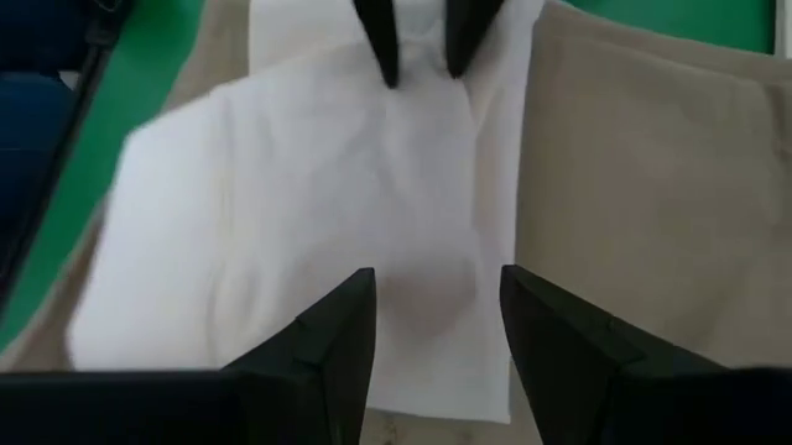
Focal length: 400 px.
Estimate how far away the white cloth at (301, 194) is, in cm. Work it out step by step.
Actual size: about 15.0 cm
Edge pixels: (115, 180), (515, 211)
Apparent size = sqrt((515 - 115)^2 + (211 - 180)^2) = 401 px
Distance from the camera = focal length * actual size / apparent size = 400 * 15.0 / 401 = 15.0 cm
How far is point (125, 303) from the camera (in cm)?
14.0
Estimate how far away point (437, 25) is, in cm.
14.6
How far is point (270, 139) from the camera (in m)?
0.146
